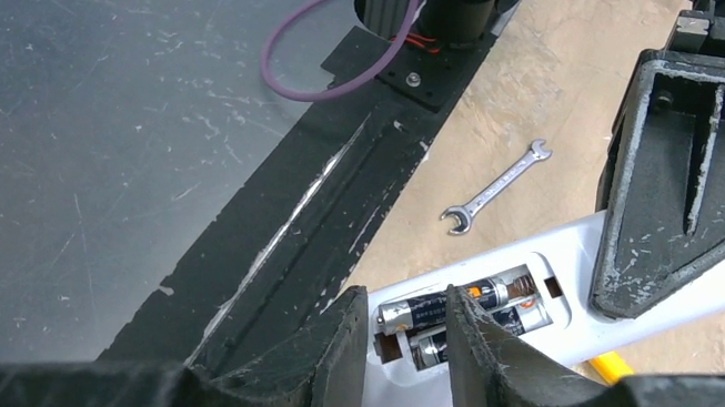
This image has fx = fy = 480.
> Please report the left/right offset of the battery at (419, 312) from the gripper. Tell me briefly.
0.004 metres right, approximately.
